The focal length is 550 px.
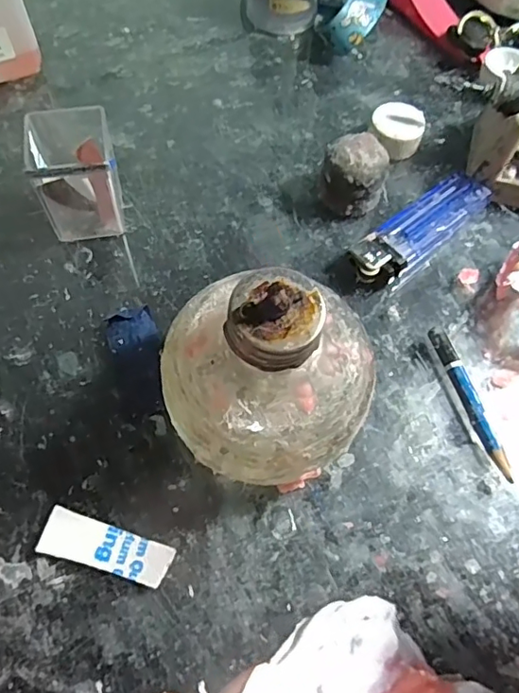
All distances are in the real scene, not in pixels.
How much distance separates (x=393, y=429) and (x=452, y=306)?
0.068m

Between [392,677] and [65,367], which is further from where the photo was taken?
[65,367]

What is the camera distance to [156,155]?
0.288 meters

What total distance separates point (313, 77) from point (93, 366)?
0.216m

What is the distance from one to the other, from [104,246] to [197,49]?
0.156m

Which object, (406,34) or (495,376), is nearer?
(495,376)

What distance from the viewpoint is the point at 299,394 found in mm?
178

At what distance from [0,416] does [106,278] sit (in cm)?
7.6

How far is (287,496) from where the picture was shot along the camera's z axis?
0.697 feet

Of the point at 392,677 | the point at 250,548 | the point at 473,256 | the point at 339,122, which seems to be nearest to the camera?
the point at 392,677

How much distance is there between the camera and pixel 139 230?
26.5 centimetres

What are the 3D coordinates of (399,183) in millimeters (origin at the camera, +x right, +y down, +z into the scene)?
(73, -85, 285)

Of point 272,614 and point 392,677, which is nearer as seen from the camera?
point 392,677

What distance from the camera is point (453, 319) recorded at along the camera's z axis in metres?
0.252

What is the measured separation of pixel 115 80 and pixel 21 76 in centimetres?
5.3

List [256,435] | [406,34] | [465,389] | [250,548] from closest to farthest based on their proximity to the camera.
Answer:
[256,435] < [250,548] < [465,389] < [406,34]

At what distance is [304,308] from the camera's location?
0.163m

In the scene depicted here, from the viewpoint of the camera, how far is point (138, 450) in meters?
0.218

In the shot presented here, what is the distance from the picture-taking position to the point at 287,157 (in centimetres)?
29.3

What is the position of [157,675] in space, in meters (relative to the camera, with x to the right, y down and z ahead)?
(-0.034, 0.108, 0.187)

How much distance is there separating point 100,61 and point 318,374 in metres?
0.254

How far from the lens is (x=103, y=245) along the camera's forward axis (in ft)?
0.853

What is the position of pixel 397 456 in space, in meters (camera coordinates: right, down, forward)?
(0.055, 0.043, 0.222)
